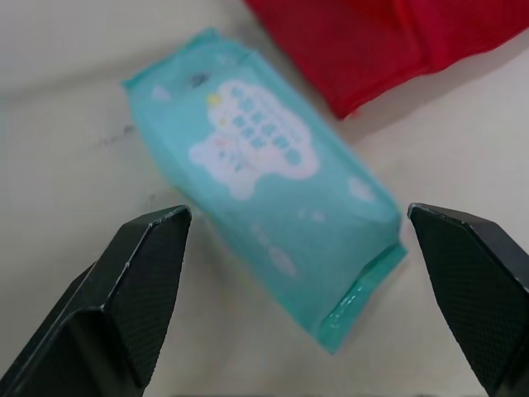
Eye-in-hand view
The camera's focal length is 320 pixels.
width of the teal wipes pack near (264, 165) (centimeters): 4.8
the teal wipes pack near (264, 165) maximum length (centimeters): 10.3
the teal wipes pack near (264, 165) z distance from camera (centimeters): 10.0
